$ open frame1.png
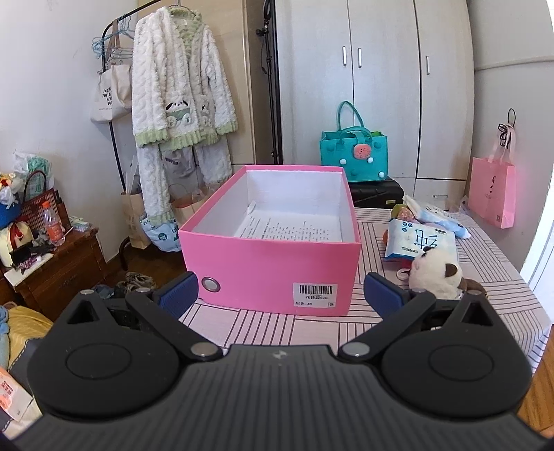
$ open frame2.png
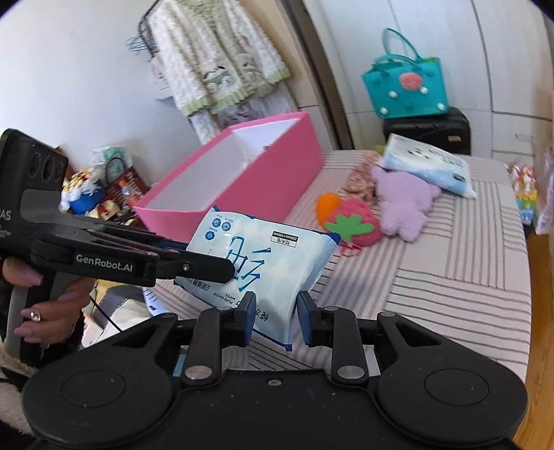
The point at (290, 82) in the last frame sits 118.2 centimetres from the camera.
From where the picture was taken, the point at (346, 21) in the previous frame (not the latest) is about 92.4 centimetres away.
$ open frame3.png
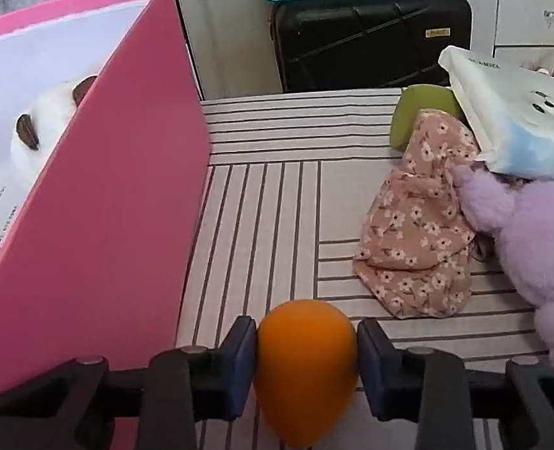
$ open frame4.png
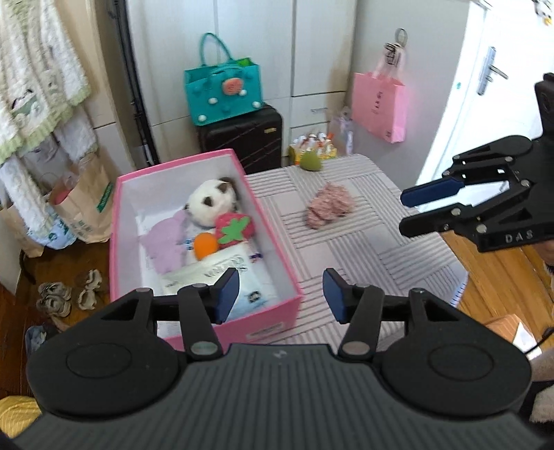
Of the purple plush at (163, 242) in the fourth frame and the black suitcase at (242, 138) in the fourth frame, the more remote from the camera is the black suitcase.
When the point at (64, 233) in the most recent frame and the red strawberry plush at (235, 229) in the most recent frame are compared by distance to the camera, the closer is the red strawberry plush at (235, 229) in the most recent frame.
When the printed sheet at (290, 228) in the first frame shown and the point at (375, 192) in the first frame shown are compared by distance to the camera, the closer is the printed sheet at (290, 228) in the first frame shown.
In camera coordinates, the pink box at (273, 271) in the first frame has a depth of 27.6 centimetres.
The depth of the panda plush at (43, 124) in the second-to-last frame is 20.4 centimetres.
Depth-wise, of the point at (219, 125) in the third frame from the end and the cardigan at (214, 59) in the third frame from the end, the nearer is the cardigan at (214, 59) in the third frame from the end.
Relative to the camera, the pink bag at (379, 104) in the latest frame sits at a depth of 99.8 centimetres.
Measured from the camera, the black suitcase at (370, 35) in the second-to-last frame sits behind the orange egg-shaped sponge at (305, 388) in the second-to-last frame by 61.1 centimetres.
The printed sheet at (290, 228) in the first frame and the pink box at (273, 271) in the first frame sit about 23.1 centimetres from each other.
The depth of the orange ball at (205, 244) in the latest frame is 36.2 centimetres.
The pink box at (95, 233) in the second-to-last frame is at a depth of 13.3 centimetres.
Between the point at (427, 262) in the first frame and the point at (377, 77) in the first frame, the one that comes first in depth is the point at (427, 262) in the first frame.
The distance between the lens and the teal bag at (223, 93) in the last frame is 88.5 centimetres.
